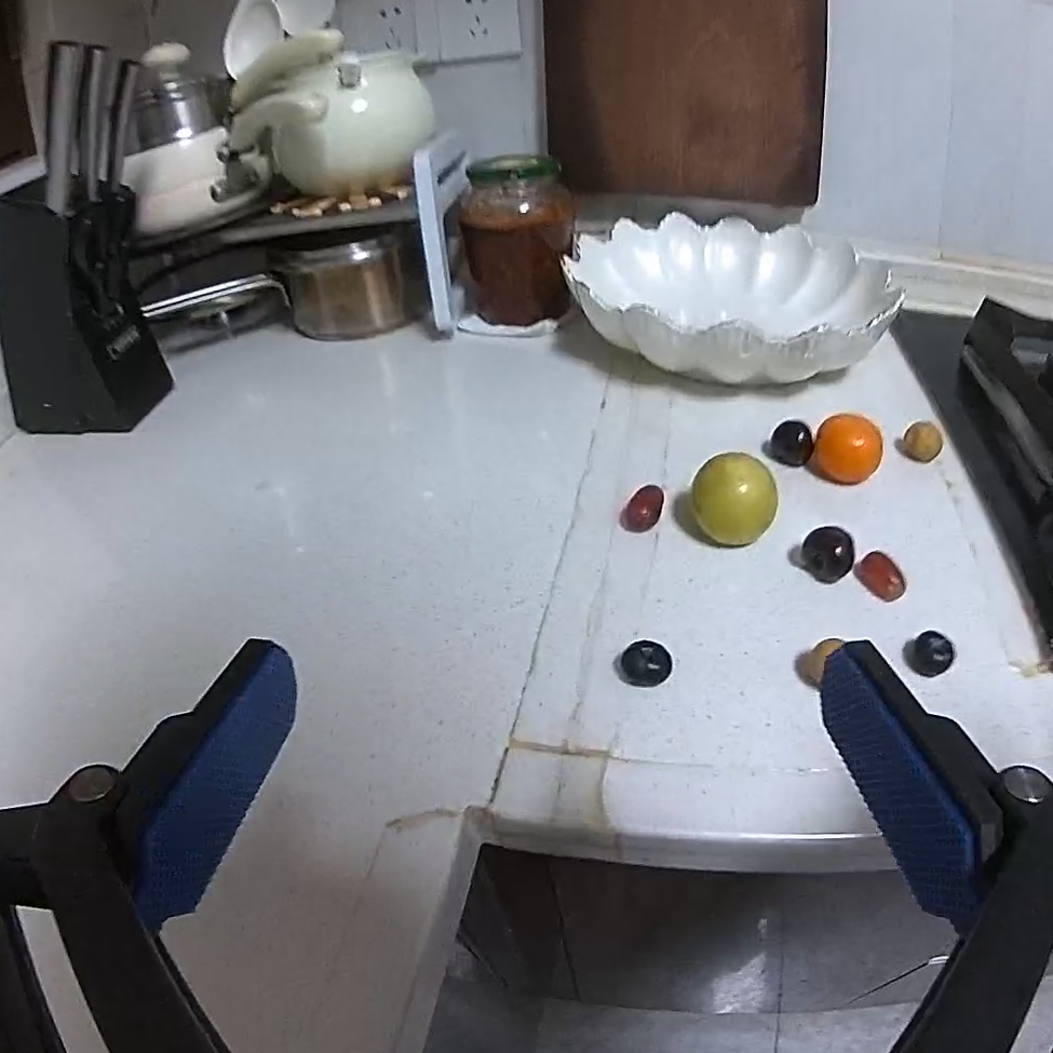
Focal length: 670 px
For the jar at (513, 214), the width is ten centimetres.
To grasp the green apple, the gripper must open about five centimetres.
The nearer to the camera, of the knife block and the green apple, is the green apple.
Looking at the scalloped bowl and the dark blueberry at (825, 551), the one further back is the scalloped bowl.
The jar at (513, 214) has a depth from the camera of fifty-three centimetres.
